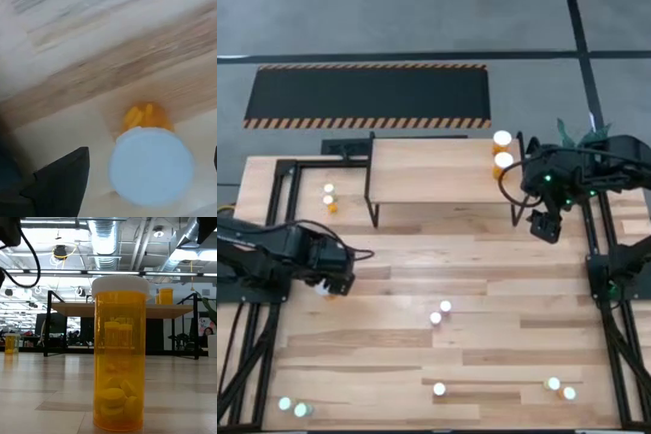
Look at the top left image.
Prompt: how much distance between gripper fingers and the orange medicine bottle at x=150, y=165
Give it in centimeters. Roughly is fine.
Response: 1 centimeter.

